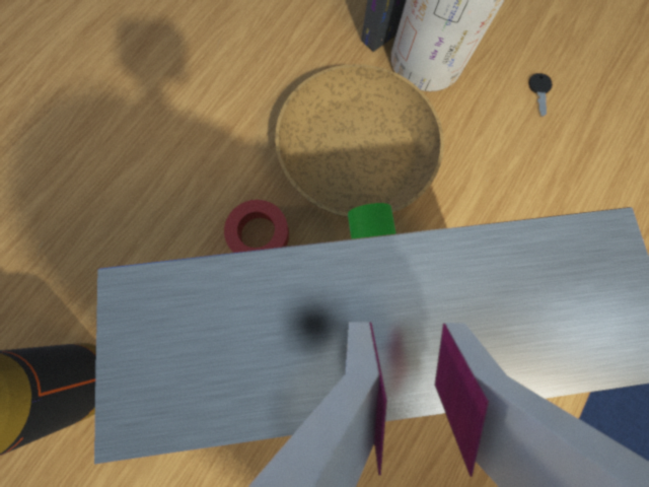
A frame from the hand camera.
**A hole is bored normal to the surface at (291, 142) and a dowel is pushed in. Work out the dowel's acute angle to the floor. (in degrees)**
35

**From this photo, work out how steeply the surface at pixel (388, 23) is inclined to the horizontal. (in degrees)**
90

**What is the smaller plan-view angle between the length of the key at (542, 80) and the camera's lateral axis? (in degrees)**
84

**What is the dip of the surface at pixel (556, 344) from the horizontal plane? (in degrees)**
0

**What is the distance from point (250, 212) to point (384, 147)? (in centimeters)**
14

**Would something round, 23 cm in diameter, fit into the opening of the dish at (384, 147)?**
Nope.

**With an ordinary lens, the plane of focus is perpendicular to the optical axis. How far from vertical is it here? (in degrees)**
77

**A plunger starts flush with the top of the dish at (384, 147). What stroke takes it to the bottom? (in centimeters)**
3

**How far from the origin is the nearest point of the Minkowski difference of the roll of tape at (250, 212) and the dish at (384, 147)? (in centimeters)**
2

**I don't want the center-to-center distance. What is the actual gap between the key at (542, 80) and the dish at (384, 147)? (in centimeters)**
12

